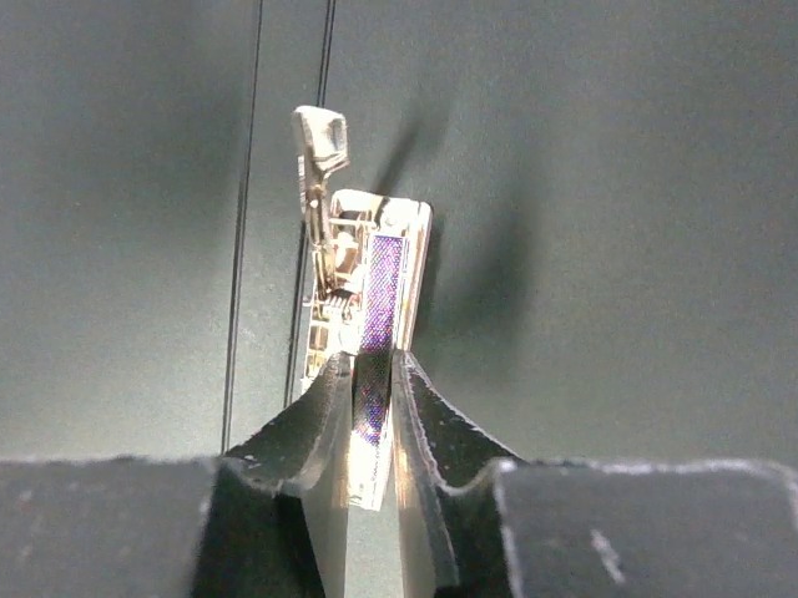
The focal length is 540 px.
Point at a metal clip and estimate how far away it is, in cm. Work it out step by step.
Location: (319, 125)
Edge pixels: (318, 107), (334, 289)
Size in the image = sqrt((334 - 318)^2 + (289 - 107)^2) = 183 px
Real size ≈ 5.0 cm
Depth = focal length * real size / size in the image = 540 * 5.0 / 183 = 14.8 cm
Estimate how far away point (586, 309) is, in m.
0.150
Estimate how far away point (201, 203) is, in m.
0.164
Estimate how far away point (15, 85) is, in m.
0.167
